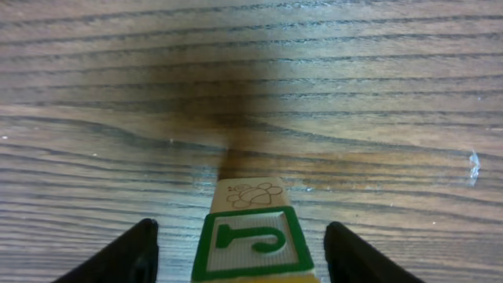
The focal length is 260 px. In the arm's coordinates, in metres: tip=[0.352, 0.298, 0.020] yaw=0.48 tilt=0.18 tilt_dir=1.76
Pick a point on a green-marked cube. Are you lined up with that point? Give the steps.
Green-marked cube: at (252, 240)
Going straight down, the gripper lands at: (246, 201)
Offset right in the image ≈ 0.000 m
Offset up in the image ≈ 0.013 m, after correcting for the viewing angle (in raw pixels, the point is below the landing spot)
Image right, in the arm's axes = (cos(yaw), sin(yaw)) = (cos(0.48), sin(0.48)) = (0.887, 0.462)
Image up, in the arm's axes = (-sin(yaw), cos(yaw)) = (-0.462, 0.887)
Move = offset right * image right + offset up * image up = 0.000 * (0.887, 0.462) + 0.013 * (-0.462, 0.887) = (-0.006, 0.012) m
Goal = tip + move = (0.352, 0.298) + (-0.006, 0.012) = (0.346, 0.310) m
Distance to move = sqrt((-0.006)^2 + 0.012^2) = 0.013 m
Lined up (within 0.02 m)? 0.013 < 0.02, so yes
